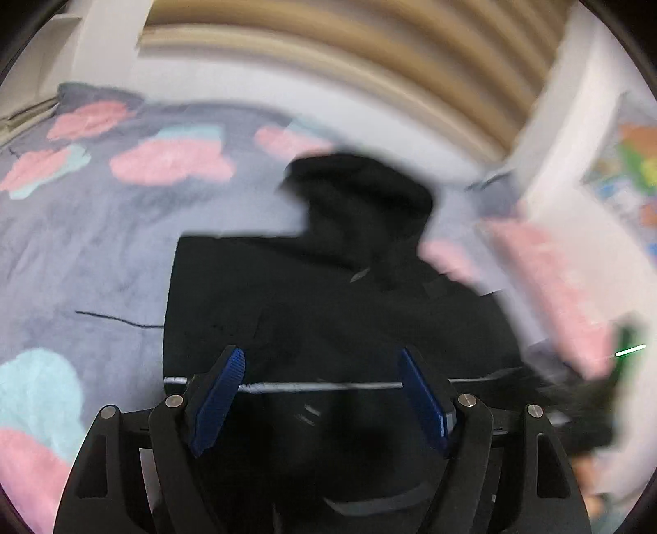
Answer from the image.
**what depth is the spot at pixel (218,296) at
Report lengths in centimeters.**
Somewhere near 19.3 centimeters.

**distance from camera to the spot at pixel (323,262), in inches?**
Roughly 10.4 inches.

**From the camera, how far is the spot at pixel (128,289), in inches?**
Close to 6.4 inches.

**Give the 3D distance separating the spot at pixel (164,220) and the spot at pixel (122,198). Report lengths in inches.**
Around 3.0 inches, point to point.

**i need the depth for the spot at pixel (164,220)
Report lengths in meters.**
The camera is 0.228 meters from the spot at pixel (164,220).

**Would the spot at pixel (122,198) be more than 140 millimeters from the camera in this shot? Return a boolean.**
True

